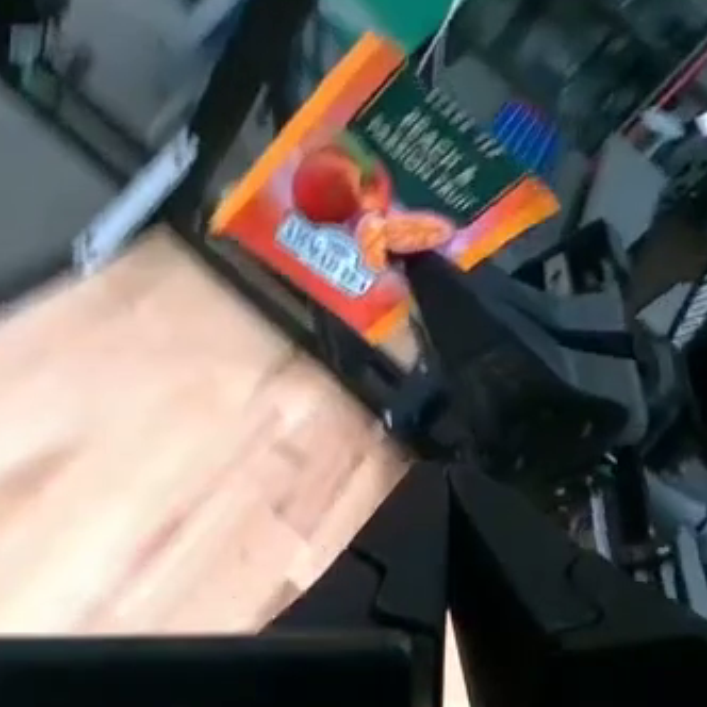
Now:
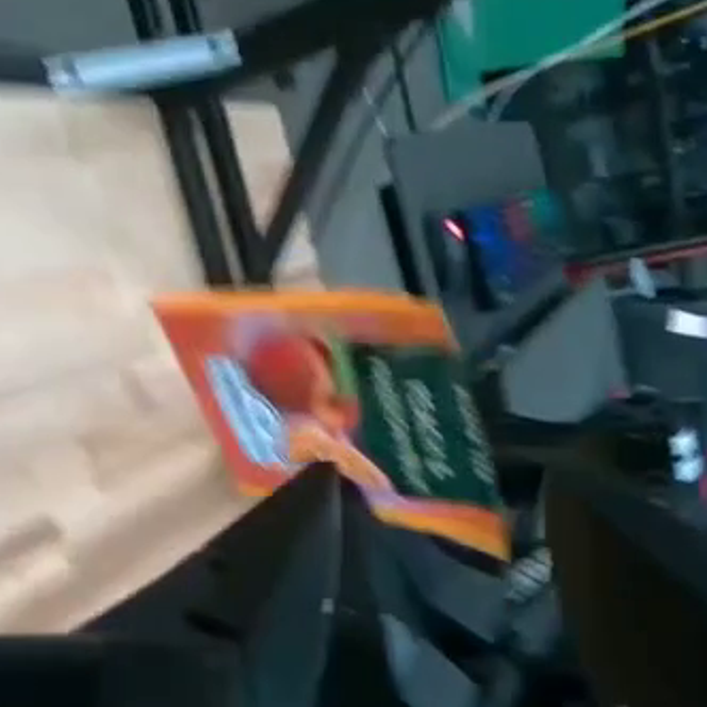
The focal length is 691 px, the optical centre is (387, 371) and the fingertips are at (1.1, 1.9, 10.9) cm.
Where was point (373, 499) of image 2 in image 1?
[448, 251]
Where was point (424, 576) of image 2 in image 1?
[536, 308]
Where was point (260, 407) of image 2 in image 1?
[329, 238]
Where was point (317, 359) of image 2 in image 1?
[335, 158]
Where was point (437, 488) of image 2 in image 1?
[478, 193]
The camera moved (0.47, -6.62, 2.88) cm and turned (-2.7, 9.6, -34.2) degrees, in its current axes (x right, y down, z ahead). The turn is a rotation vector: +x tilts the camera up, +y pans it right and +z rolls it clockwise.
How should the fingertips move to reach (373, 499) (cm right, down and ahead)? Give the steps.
Match in image 1: (448, 251)
Lens distortion: small
Without the rotation = (448, 251) rotated by (2.7, -9.6, 34.2) degrees = (405, 242)
Parallax in y = 242 - 499 = -257 px
Pixels from centre = 242 - 371 = -129 px
Depth = (focal length * move down - pixels from centre * move ahead) / parallax = (691 * (-6.62) - (-129) * 2.88) / (-257) = (-4574.42 - (-371.52)) / (-257) = -4202.9 / (-257) = 16.4 cm
Right of the camera = (x - centre x) * depth / focal length = (373 - 387) * 16.4 / 691 = -0.3 cm
Down from the camera = (y - centre y) * depth / focal length = (499 - 371) * 16.4 / 691 = 3.0 cm
Offset = (right, down, depth) - fingertips = (-0.3, 3.0, 16.4) - (1.1, 1.9, 10.9) = (-1.4, 1.1, 5.5) cm
Between the fingers? no
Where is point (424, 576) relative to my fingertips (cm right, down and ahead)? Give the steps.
Match in image 1: (536, 308)
Lens distortion: small
Without the rotation = (536, 308) rotated by (2.7, -9.6, 34.2) degrees = (443, 338)
Parallax in y = 338 - 576 = -238 px
Pixels from centre = 338 - 371 = -33 px
Depth = (focal length * move down - pixels from centre * move ahead) / parallax = (691 * (-6.62) - (-33) * 2.88) / (-238) = (-4574.42 - (-95.04)) / (-238) = -4479.38 / (-238) = 18.8 cm
Right of the camera = (x - centre x) * depth / focal length = (424 - 387) * 18.8 / 691 = 1.0 cm
Down from the camera = (y - centre y) * depth / focal length = (576 - 371) * 18.8 / 691 = 5.6 cm
Offset = (right, down, depth) - fingertips = (1.0, 5.6, 18.8) - (1.1, 1.9, 10.9) = (-0.1, 3.7, 7.9) cm
Between the fingers? no
